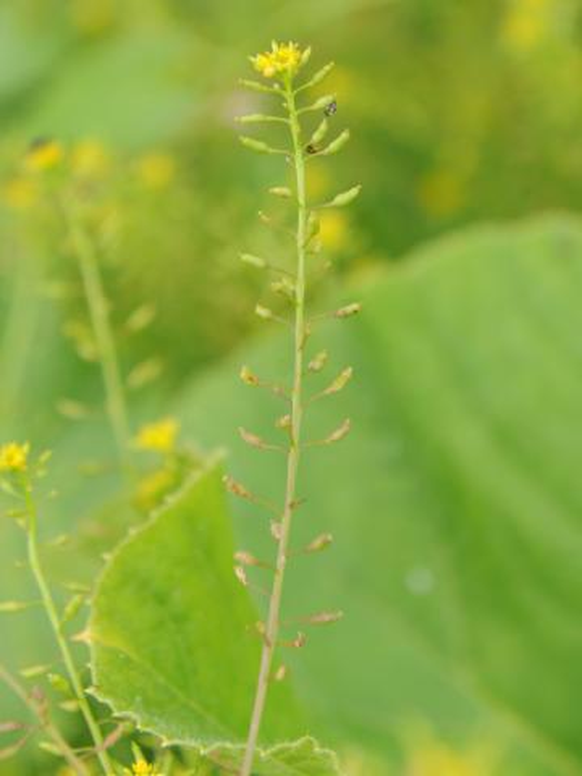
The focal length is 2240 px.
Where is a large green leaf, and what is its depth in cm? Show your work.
Pixel: (189, 637)
Edge pixels: (147, 524), (267, 773)
Apparent size = sqrt((267 - 147)^2 + (773 - 524)^2) = 276 px
Physical size ≈ 5.4 cm
Distance = focal length * physical size / apparent size = 2240 * 5.4 / 276 = 43.8 cm
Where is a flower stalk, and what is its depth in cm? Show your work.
Pixel: (101, 333)
Edge pixels: (65, 207), (126, 469)
Apparent size = sqrt((126 - 65)^2 + (469 - 207)^2) = 269 px
Physical size ≈ 6.7 cm
Distance = focal length * physical size / apparent size = 2240 * 6.7 / 269 = 55.8 cm
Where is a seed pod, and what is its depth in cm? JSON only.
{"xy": [257, 118], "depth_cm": 38.4}
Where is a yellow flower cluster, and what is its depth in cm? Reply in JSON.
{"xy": [278, 60], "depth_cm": 37.9}
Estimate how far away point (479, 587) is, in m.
0.64
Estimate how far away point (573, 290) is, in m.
0.66
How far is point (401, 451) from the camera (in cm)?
67.5
